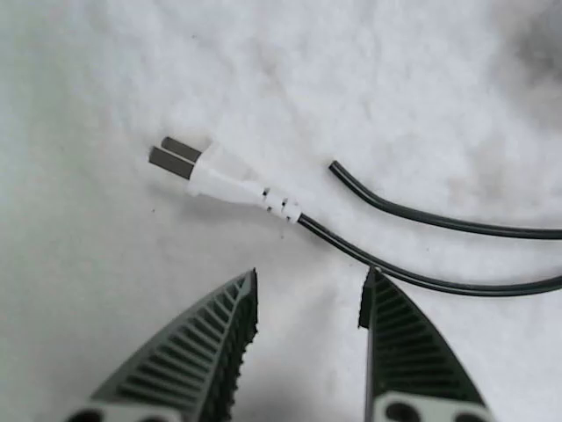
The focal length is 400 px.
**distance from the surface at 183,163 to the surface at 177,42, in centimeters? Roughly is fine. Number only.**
5

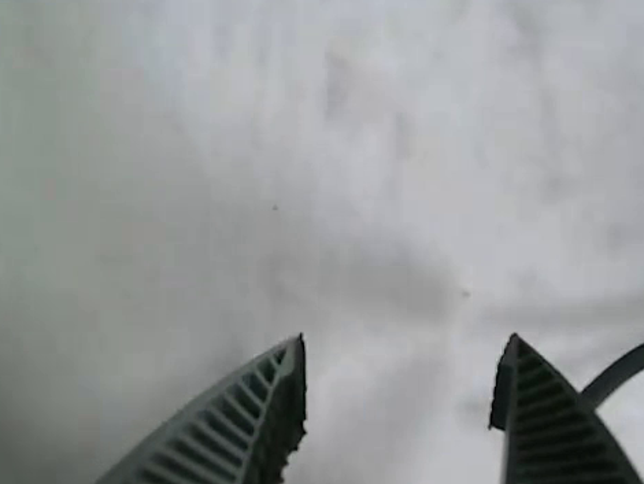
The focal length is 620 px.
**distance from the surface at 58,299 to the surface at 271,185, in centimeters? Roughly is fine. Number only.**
6

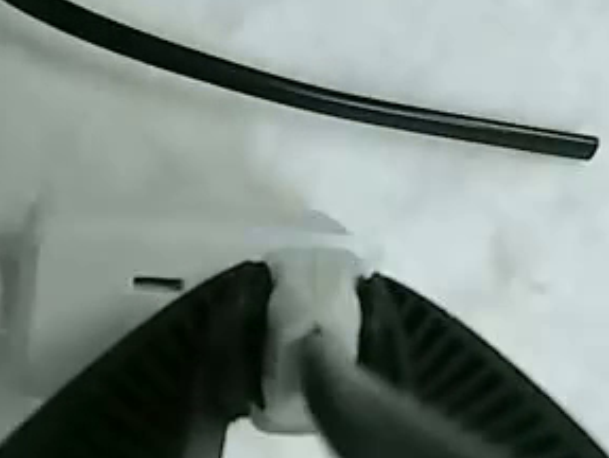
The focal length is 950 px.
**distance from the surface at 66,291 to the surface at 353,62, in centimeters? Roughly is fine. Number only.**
6

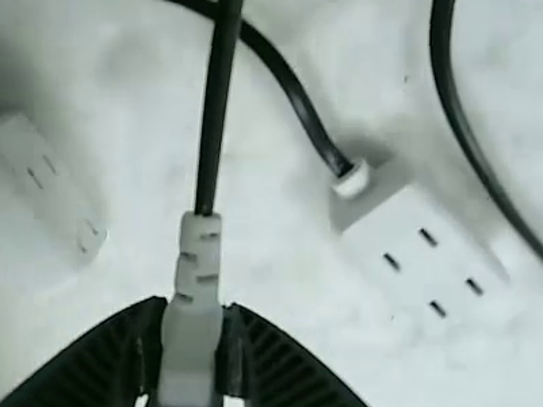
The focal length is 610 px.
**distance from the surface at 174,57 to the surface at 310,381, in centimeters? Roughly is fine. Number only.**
10

